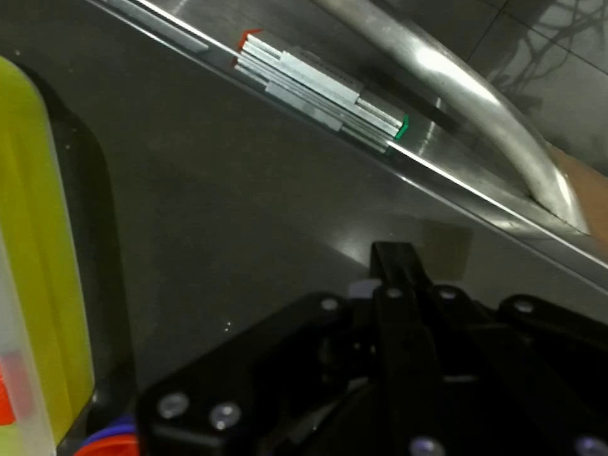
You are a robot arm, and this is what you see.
the depth at the spot at pixel (124,284)? (in cm) Tell me briefly.

Somewhere near 28.4 centimetres.

Is it the spot at pixel (213,33) or the spot at pixel (223,317) that's farther from the camera? Tell me briefly.

I'd go with the spot at pixel (223,317).

The spot at pixel (388,337) is how far from the camera? (in cm) Tell me briefly.

About 10.0 centimetres from the camera.

Distance of the spot at pixel (145,182) from the lens? (in cm) Tell me briefly.

Around 24.8 centimetres.

What is the depth value of the spot at pixel (418,83)? (in cm) Tell me briefly.

Depth: 28.5 centimetres.

Estimate depth: the spot at pixel (342,56). (in cm) Tell me briefly.

About 28.3 centimetres.

Please compute the straight-line distance between the spot at pixel (145,182) and the spot at pixel (418,83). (in cm) Tell me briefly.

Best guess: 17.1 centimetres.

